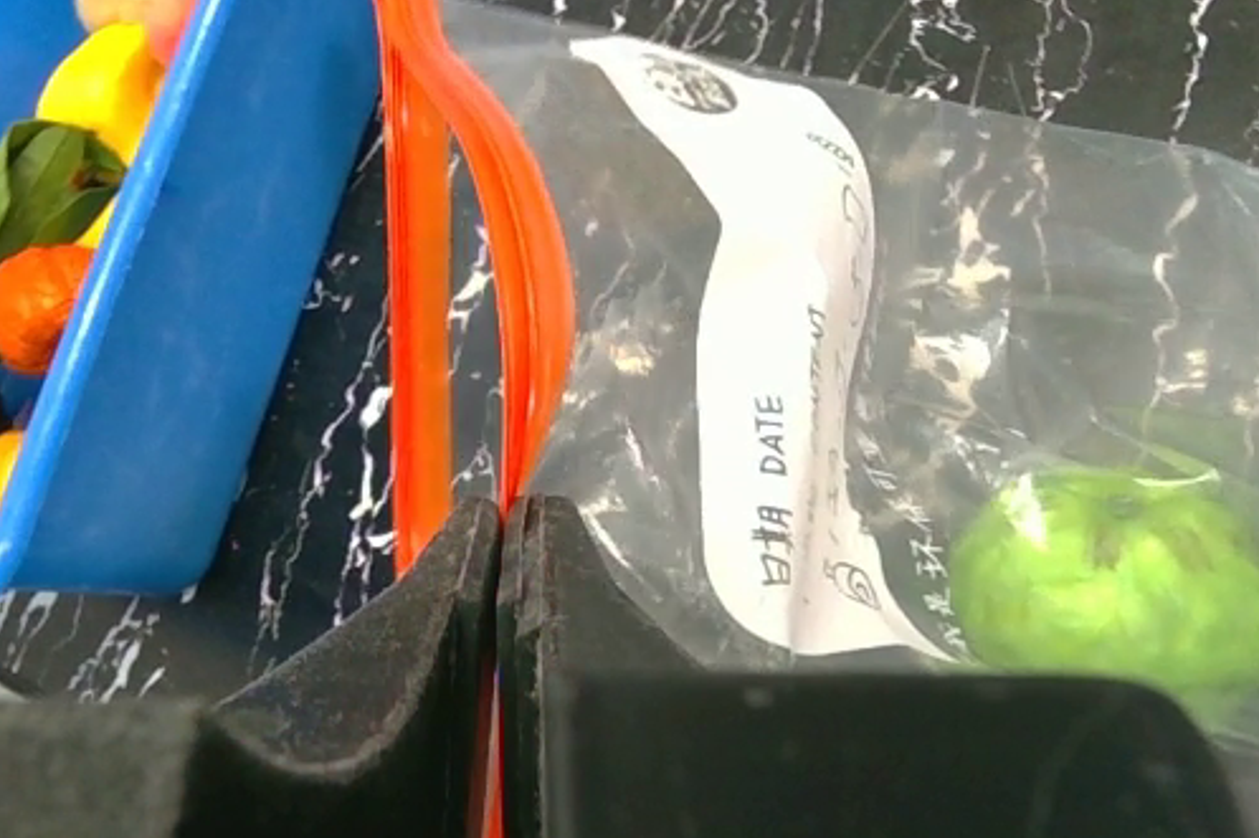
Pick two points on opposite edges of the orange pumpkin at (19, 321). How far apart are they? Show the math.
Real size ~ 6.4 cm
Edge pixels: (3, 362), (49, 247)
Size in pixels = sqrt((49 - 3)**2 + (362 - 247)**2) = 124 px
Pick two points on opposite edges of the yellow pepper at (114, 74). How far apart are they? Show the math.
Real size ~ 6.7 cm
Edge pixels: (86, 128), (141, 25)
Size in pixels = sqrt((141 - 86)**2 + (128 - 25)**2) = 117 px
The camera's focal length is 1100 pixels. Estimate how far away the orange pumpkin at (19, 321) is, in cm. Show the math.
Depth = focal length * real size / size in pixels = 1100 * 6.4 / 124 = 56.8 cm
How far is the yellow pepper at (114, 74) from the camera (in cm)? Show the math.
Depth = focal length * real size / size in pixels = 1100 * 6.7 / 117 = 63.0 cm
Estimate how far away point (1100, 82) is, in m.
0.37
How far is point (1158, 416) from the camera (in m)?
0.33
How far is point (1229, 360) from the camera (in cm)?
32.3
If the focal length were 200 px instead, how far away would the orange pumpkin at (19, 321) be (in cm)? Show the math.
Depth = focal length * real size / size in pixels = 200 * 6.4 / 124 = 10.3 cm
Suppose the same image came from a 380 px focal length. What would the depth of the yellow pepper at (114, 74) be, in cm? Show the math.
Depth = focal length * real size / size in pixels = 380 * 6.7 / 117 = 21.8 cm
